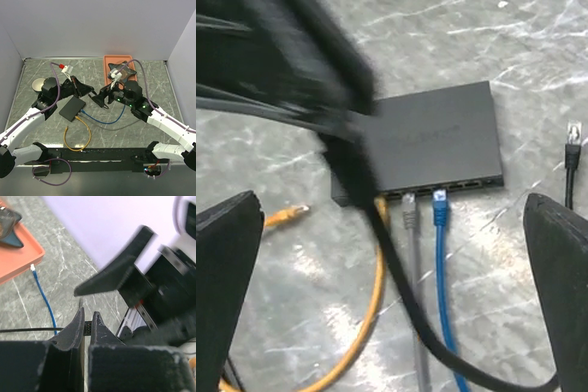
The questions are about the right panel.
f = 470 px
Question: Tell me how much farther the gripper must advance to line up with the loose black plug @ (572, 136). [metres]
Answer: 0.195 m

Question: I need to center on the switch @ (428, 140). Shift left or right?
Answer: right

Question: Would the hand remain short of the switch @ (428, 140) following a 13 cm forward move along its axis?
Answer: yes

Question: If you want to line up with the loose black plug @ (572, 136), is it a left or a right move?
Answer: right

